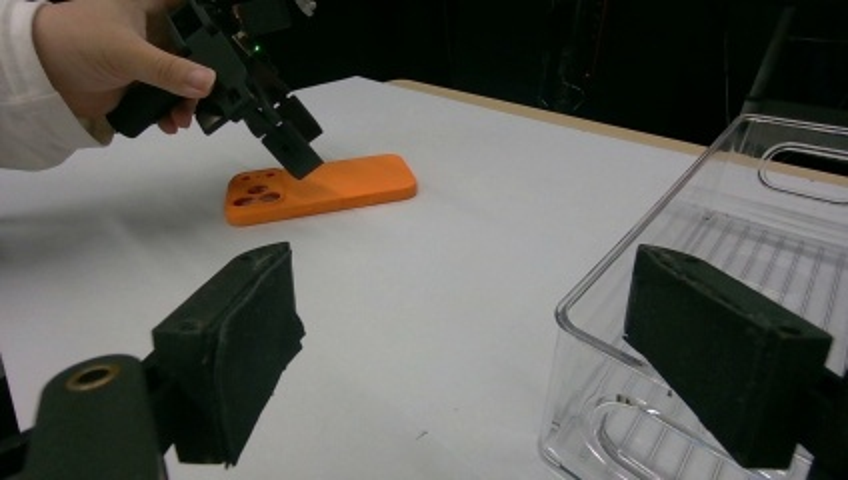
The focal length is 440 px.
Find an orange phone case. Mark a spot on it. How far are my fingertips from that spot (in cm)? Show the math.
Where the fingertips would meet: pixel (457, 264), depth ≈ 11.2 cm
Orange phone case: pixel (367, 181), depth ≈ 36.0 cm
Forward = object depth - fingertip depth = 36.0 - 11.2 = 24.8 cm
Right of the fingertips ≈ -5.5 cm
Down from the fingertips ≈ -5.5 cm
Total distance = √(forward² + right² + down²) = √(24.8² + (-5.5)² + (-5.5)²) = 26.0 cm
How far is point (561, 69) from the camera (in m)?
1.89
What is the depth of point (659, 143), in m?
0.50
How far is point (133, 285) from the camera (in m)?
0.27
